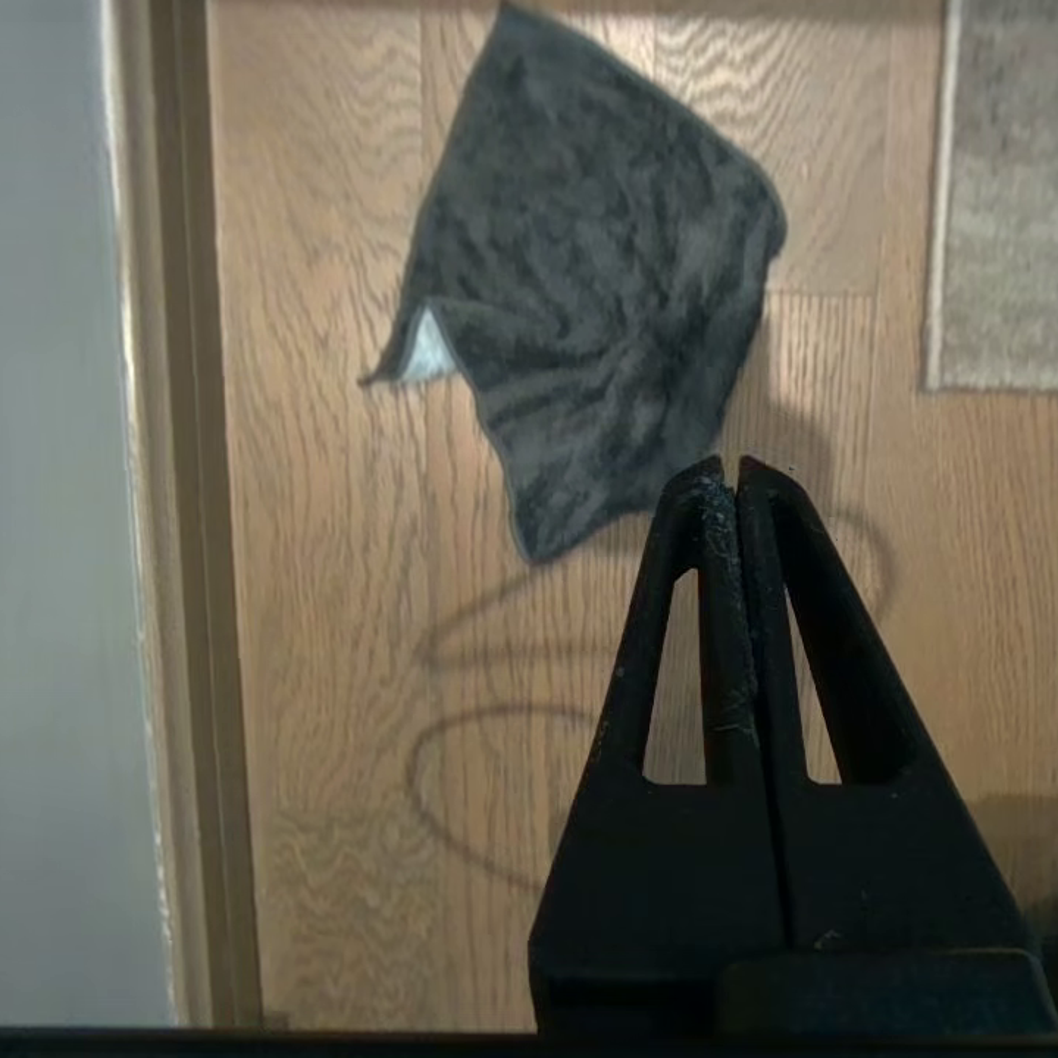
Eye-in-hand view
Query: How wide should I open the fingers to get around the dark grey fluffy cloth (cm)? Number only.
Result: 19.7
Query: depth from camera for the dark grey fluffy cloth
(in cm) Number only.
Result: 53.1
